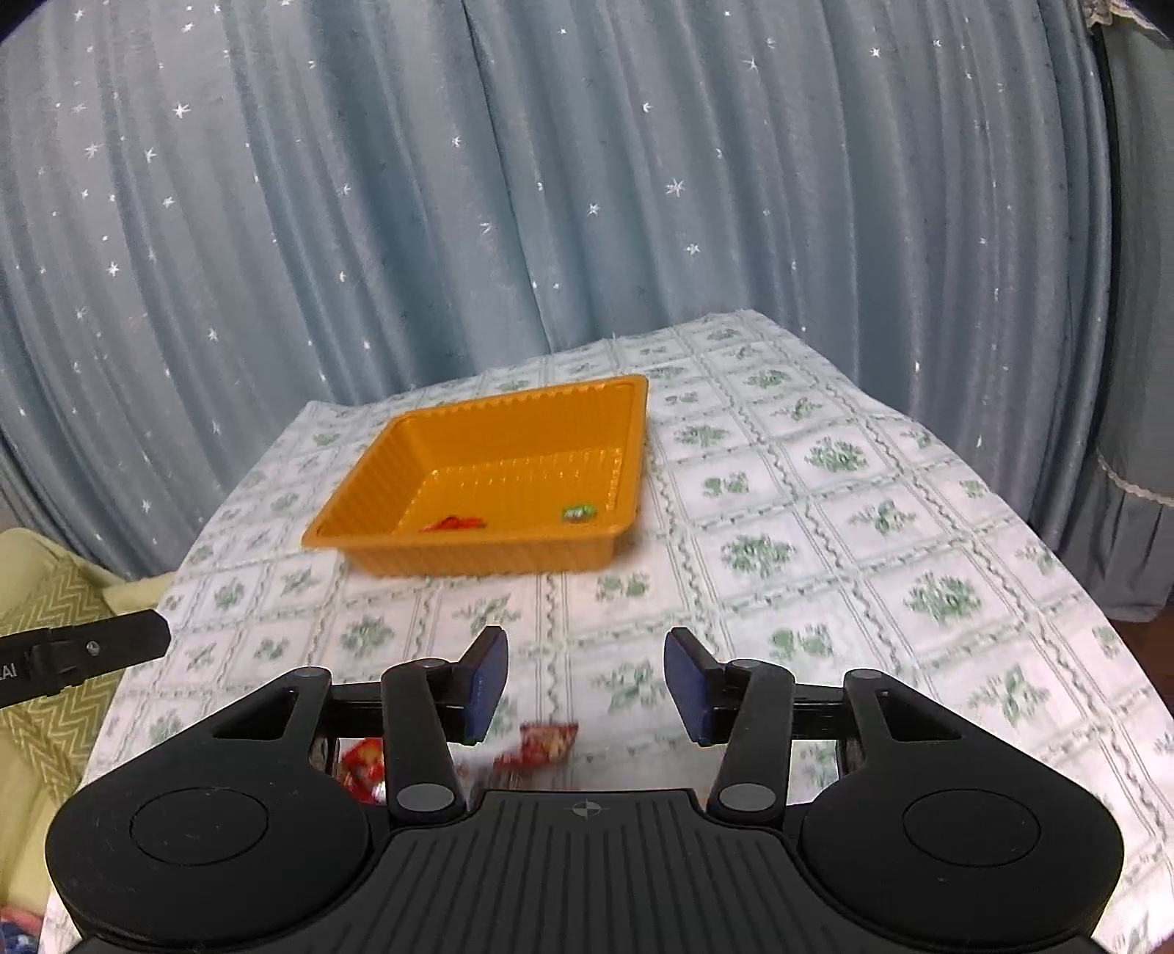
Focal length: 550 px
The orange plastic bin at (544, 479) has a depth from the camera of fifty-two centimetres.
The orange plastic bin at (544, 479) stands six centimetres high.
